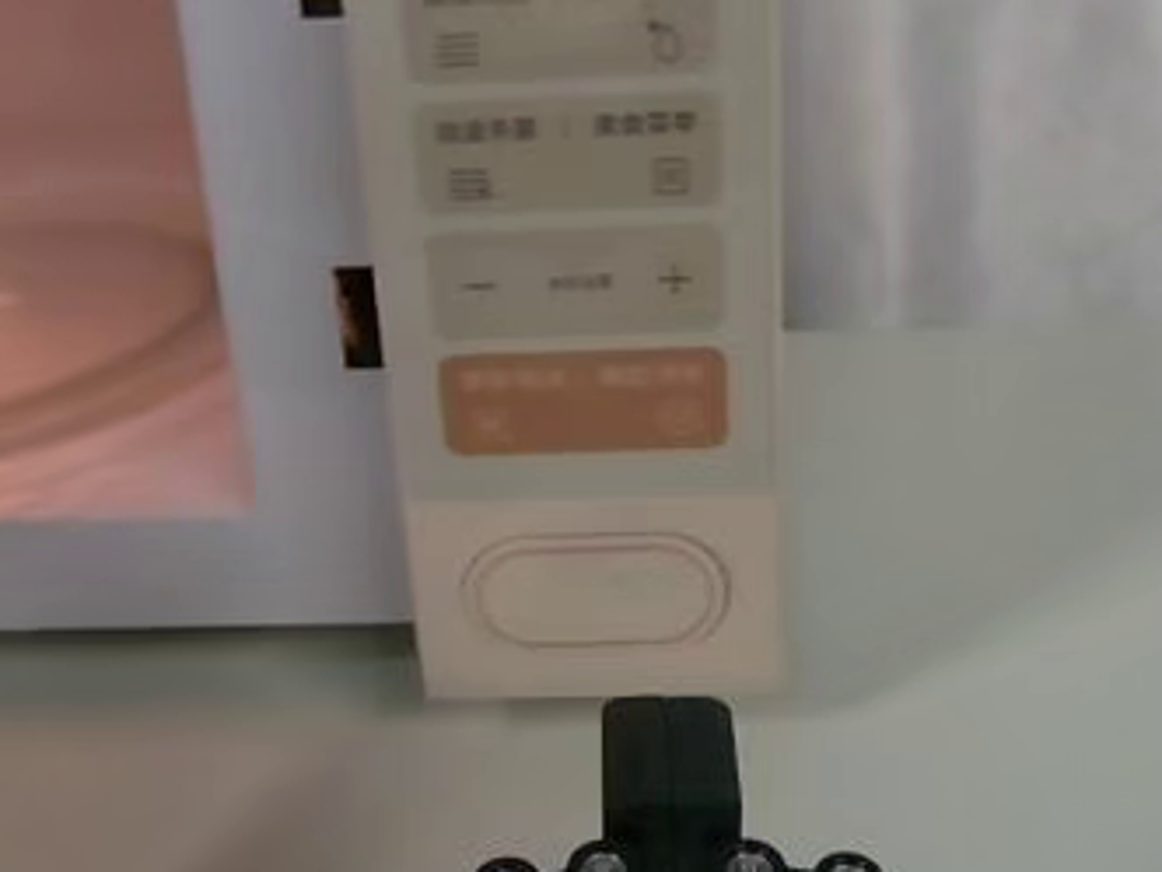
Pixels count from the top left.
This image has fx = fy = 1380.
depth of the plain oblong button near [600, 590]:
300 mm
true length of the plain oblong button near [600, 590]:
57 mm
